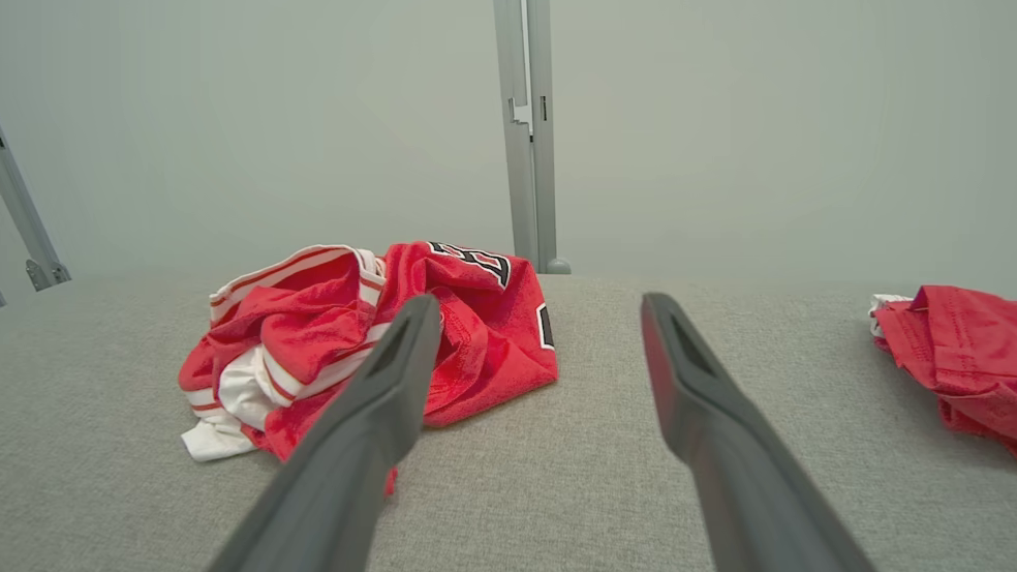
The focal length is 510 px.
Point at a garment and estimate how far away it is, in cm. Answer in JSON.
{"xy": [303, 314], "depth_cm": 30.0}
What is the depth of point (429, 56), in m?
0.736
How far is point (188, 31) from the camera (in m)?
0.781
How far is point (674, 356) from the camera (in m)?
0.089
